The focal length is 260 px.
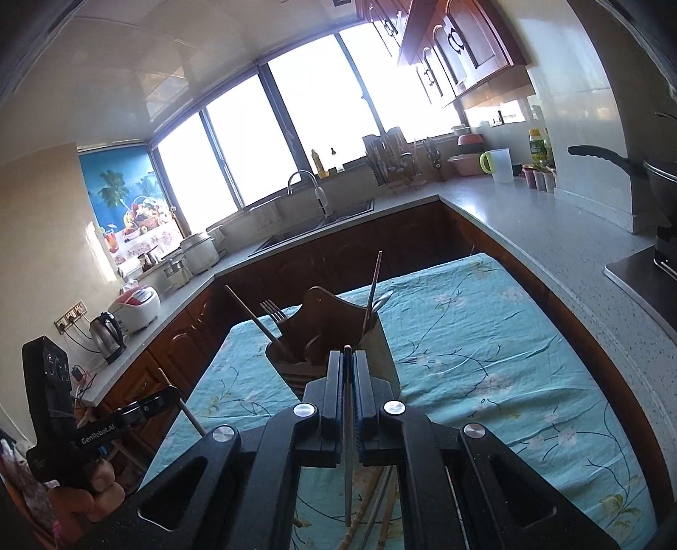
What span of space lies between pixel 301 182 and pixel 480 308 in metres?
1.647

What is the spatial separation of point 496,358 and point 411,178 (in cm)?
144.8

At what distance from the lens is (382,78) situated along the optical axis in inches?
61.92

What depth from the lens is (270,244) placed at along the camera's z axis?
1.724m

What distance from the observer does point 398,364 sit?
0.406 m

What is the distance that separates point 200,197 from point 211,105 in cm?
89.1

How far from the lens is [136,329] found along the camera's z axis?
43.22 inches

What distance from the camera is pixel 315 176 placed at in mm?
1833

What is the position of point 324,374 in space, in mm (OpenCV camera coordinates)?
(-18, 121, 305)

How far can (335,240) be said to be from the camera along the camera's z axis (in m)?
1.390

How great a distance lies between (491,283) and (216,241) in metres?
2.064

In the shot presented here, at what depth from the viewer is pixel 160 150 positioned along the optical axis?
6.455 ft

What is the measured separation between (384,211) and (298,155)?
3.386 feet

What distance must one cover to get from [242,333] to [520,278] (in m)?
0.762

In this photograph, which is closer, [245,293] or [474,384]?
[474,384]

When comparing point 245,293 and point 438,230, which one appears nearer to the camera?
point 438,230

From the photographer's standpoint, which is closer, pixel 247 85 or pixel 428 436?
pixel 428 436

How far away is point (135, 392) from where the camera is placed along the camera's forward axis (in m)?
0.805

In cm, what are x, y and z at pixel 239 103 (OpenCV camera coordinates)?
(-84.8, -147.8, 177.5)

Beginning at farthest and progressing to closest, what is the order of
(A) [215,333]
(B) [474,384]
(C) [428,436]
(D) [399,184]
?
(D) [399,184] → (A) [215,333] → (B) [474,384] → (C) [428,436]

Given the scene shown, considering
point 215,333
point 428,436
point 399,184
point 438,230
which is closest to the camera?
point 428,436

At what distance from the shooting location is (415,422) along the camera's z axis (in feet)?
0.217

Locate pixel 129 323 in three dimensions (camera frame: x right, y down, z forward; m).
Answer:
(-1.134, 0.241, 1.064)
